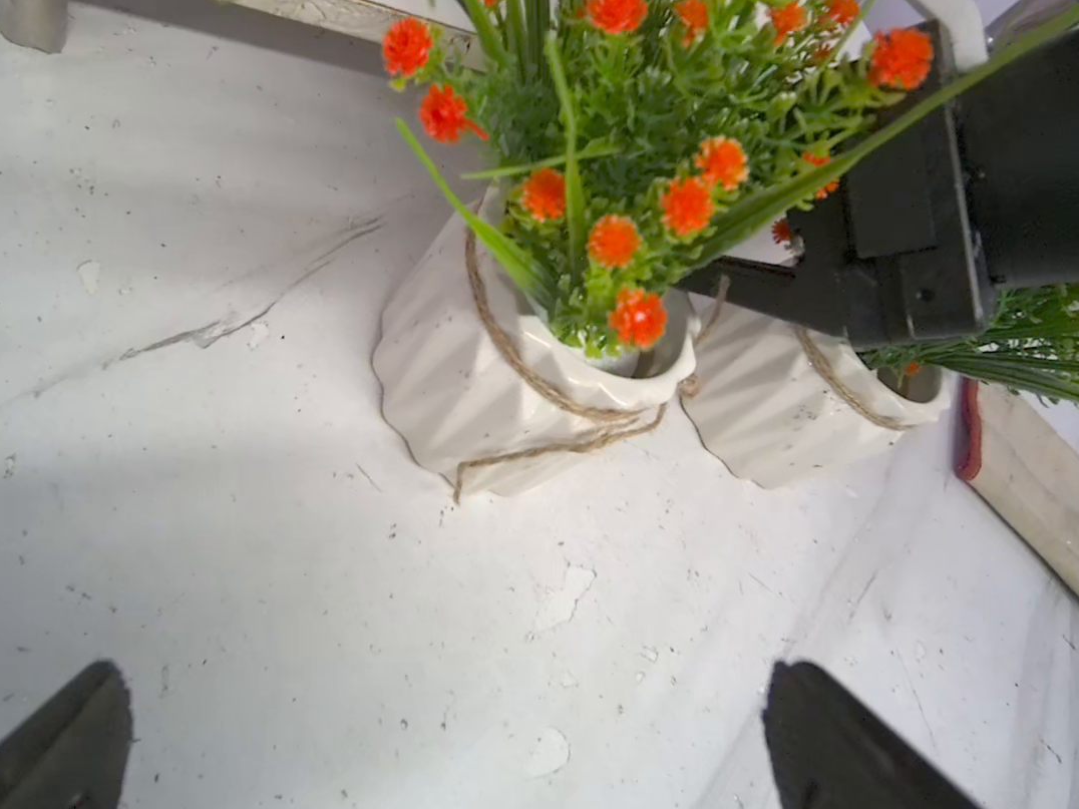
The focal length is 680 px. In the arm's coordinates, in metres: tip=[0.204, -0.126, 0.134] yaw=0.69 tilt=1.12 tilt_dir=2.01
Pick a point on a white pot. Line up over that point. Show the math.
White pot: pixel (781, 430)
Spot straight below the gripper: (255, 749)
Error right in the picture ≈ 0.197 m
Error up in the picture ≈ 0.114 m
Picture right, in the arm's axes = (cos(yaw), sin(yaw)) = (cos(0.69), sin(0.69)) = (0.771, 0.637)
Picture up, in the arm's axes = (-sin(yaw), cos(yaw)) = (-0.637, 0.771)
Move = error right × picture right + error up × picture up = 0.197 × (0.771, 0.637) + 0.114 × (-0.637, 0.771) = (0.079, 0.213) m
Target = tip + move = (0.204, -0.126) + (0.079, 0.213) = (0.283, 0.087) m
Distance to move = √(0.079² + 0.213²) = 0.227 m
Already lined up (within 0.02 m)? 0.227 ≥ 0.02, so no
